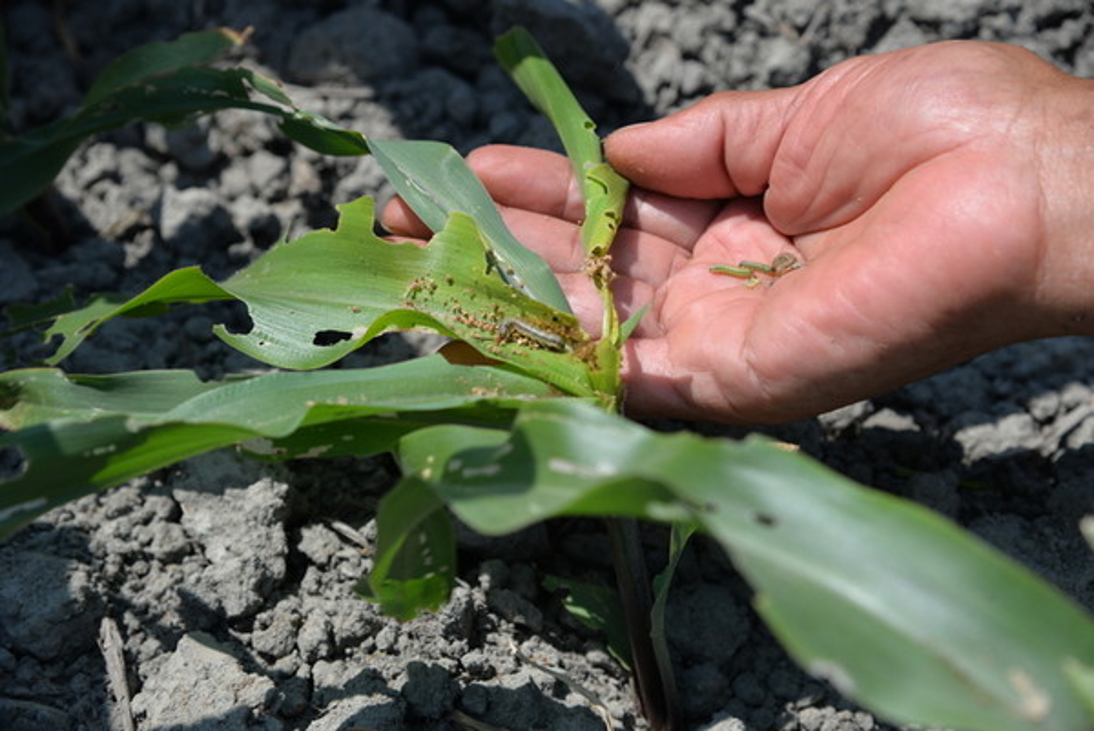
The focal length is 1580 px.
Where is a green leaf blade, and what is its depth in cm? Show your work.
Position in the image: (469, 197)
Opposite edges: (372, 141), (569, 308)
Apparent size = sqrt((569 - 372)**2 + (308 - 141)**2) = 258 px
Real size ~ 7.1 cm
Distance = focal length * real size / apparent size = 1580 * 7.1 / 258 = 43.5 cm
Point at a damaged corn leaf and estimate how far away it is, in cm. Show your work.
Position in the image: (369, 303)
Opposite edges: (57, 319), (588, 336)
Apparent size = sqrt((588 - 57)**2 + (336 - 319)**2) = 531 px
Real size ~ 13.8 cm
Distance = focal length * real size / apparent size = 1580 * 13.8 / 531 = 41.1 cm
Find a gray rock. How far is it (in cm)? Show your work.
Position in the image: (234, 533)
Opposite edges: (219, 454), (250, 613)
Apparent size = sqrt((250 - 219)**2 + (613 - 454)**2) = 162 px
Real size ~ 4.2 cm
Distance = focal length * real size / apparent size = 1580 * 4.2 / 162 = 41.0 cm
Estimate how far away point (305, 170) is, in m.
0.518
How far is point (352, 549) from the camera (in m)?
0.416
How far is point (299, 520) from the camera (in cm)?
42.3
